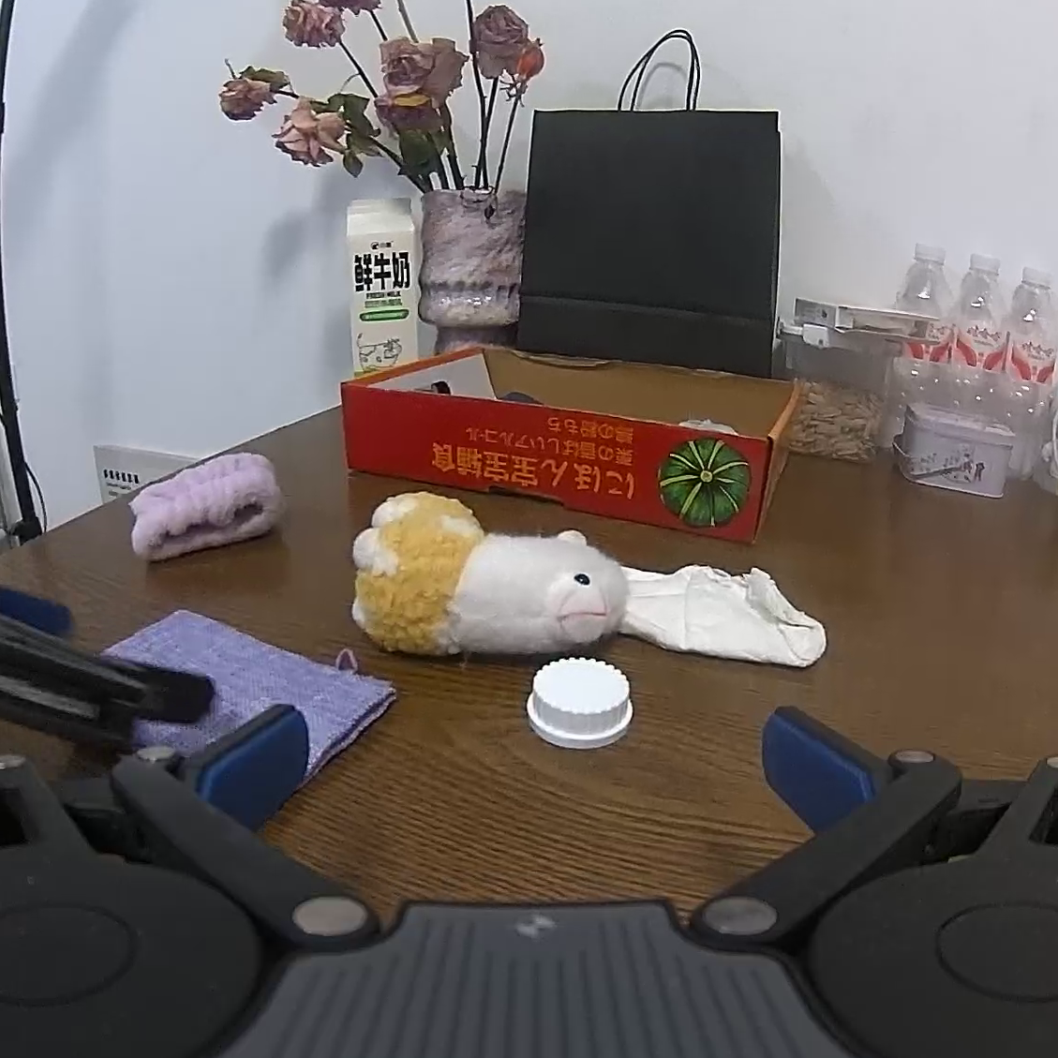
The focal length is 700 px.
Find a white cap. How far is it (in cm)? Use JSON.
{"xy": [580, 698], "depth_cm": 25.6}
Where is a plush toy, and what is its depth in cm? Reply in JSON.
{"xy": [434, 584], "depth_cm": 28.2}
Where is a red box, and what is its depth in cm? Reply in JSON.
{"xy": [590, 436], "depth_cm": 44.5}
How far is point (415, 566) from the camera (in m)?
0.28
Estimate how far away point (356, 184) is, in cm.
80.5
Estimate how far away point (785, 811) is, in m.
0.22
